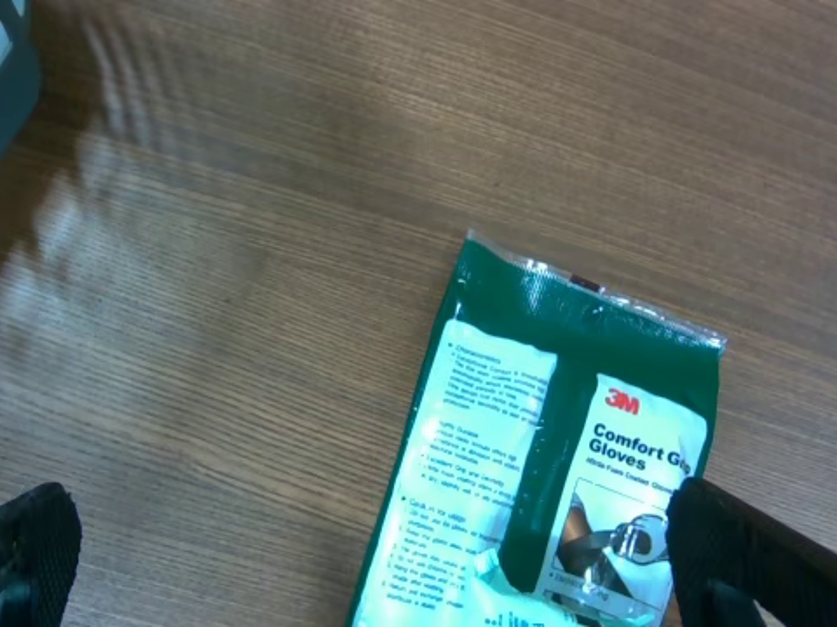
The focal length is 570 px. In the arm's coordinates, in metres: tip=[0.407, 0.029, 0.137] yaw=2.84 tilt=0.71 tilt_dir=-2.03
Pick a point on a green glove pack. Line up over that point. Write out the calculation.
Green glove pack: pixel (560, 427)
Going straight down, the gripper lands at: (327, 478)
Offset right in the image ≈ 0.097 m
Offset up in the image ≈ 0.022 m
Image right, in the arm's axes = (cos(yaw), sin(yaw)) = (cos(2.84), sin(2.84)) = (-0.955, 0.297)
Image up, in the arm's axes = (-sin(yaw), cos(yaw)) = (-0.297, -0.955)
Move = offset right * image right + offset up * image up = 0.097 * (-0.955, 0.297) + 0.022 * (-0.297, -0.955) = (-0.099, 0.008) m
New position = tip + move = (0.407, 0.029) + (-0.099, 0.008) = (0.308, 0.037) m
Distance to move = sqrt((-0.099)^2 + 0.008^2) = 0.099 m
Lined up before the move (within 0.02 m)? 0.099 >= 0.02, so no
